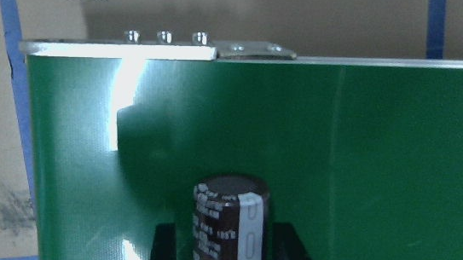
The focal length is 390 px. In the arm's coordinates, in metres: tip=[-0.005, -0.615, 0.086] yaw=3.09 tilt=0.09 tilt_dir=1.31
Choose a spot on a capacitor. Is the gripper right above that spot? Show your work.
Capacitor: at (230, 212)
Where the gripper would land: (222, 246)
Error right in the image ≈ 0.002 m
Error up in the image ≈ 0.021 m
Image right, in the arm's axes = (cos(yaw), sin(yaw)) = (cos(3.09), sin(3.09)) = (-0.999, 0.052)
Image up, in the arm's axes = (-sin(yaw), cos(yaw)) = (-0.052, -0.999)
Move = error right × image right + error up × image up = 0.002 × (-0.999, 0.052) + 0.021 × (-0.052, -0.999) = (-0.003, -0.021) m
Target = tip + move = (-0.005, -0.615) + (-0.003, -0.021) = (-0.008, -0.636) m
Length of the move = √((-0.003)² + (-0.021)²) = 0.021 m
Lined up (within 0.02 m)? 0.021 ≥ 0.02, so no
